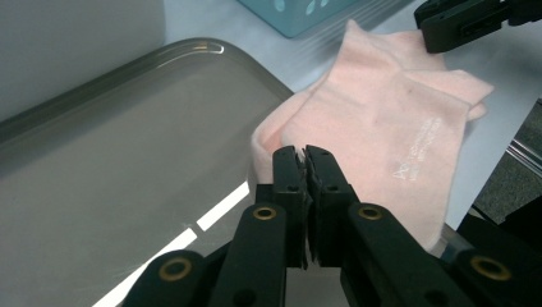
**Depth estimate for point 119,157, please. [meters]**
Its depth is about 0.133m.

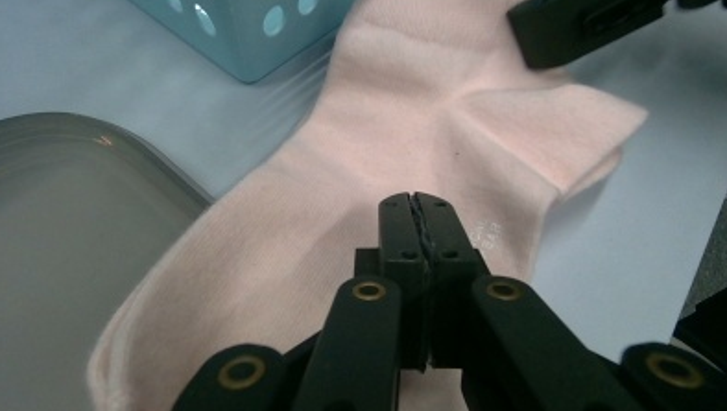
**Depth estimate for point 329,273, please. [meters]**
Its depth is about 0.097m.

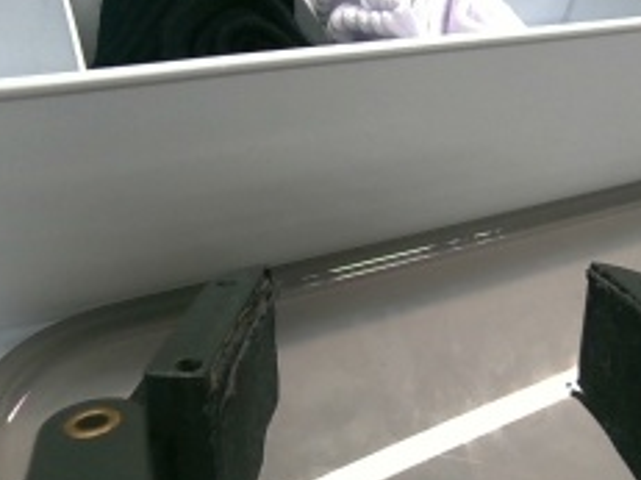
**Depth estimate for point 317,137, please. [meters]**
Its depth is about 0.137m.

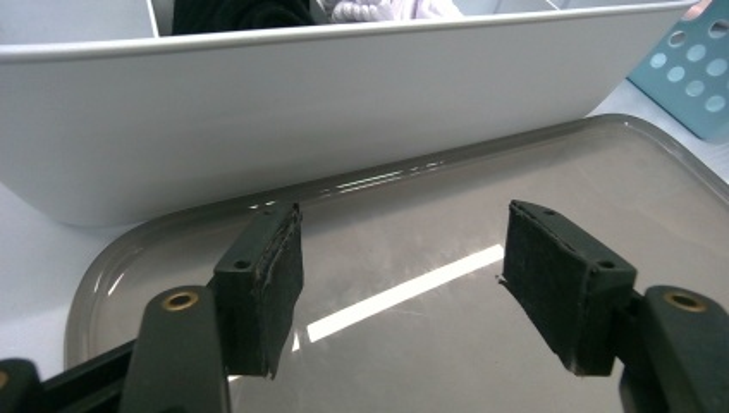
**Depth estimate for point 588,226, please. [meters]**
Its depth is about 0.181m.

